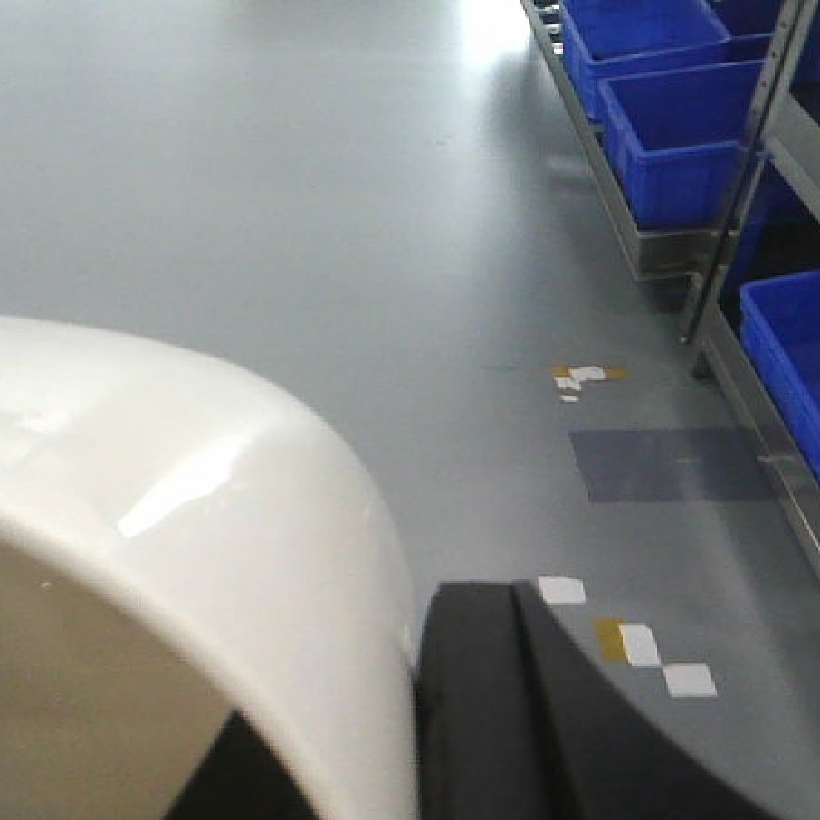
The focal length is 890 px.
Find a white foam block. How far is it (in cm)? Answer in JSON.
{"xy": [690, 679], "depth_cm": 121.6}
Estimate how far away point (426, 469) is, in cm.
148.7
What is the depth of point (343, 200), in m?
2.129
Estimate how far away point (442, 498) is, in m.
1.442
